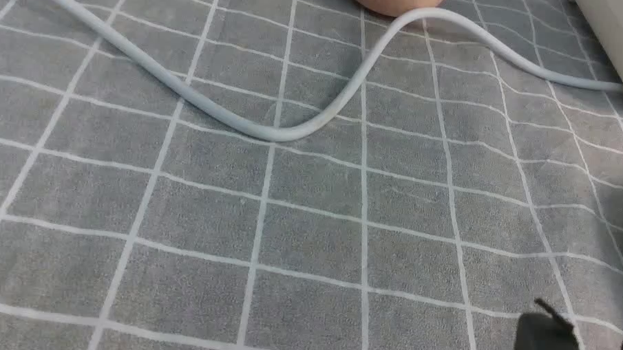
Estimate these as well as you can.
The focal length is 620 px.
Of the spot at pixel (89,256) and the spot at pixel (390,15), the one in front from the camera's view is the spot at pixel (89,256).
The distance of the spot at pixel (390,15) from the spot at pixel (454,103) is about eight centimetres.
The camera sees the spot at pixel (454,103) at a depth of thirty-nine centimetres.
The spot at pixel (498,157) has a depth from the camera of thirty-six centimetres.
